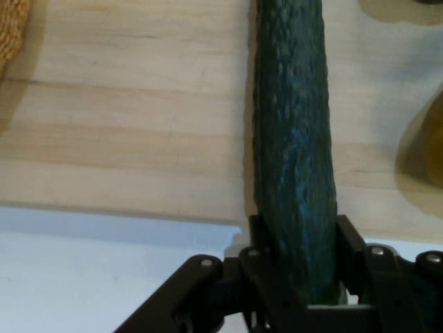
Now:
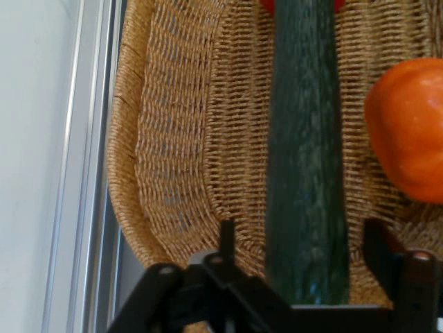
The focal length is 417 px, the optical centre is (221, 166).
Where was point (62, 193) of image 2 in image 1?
out of view
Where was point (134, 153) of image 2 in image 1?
out of view
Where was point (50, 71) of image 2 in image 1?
out of view
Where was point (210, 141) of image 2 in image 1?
out of view
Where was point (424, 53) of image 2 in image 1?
out of view
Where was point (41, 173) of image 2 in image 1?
out of view
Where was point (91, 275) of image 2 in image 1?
out of view
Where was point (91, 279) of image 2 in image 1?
out of view
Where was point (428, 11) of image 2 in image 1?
out of view
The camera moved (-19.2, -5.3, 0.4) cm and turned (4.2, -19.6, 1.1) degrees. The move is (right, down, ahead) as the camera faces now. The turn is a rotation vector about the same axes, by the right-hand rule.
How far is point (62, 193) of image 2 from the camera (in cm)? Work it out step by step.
In image 1: out of view, so can't triangulate
Estimated depth ≈ 44.3 cm
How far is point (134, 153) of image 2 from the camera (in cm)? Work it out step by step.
In image 1: out of view, so can't triangulate
Estimated depth ≈ 35.3 cm
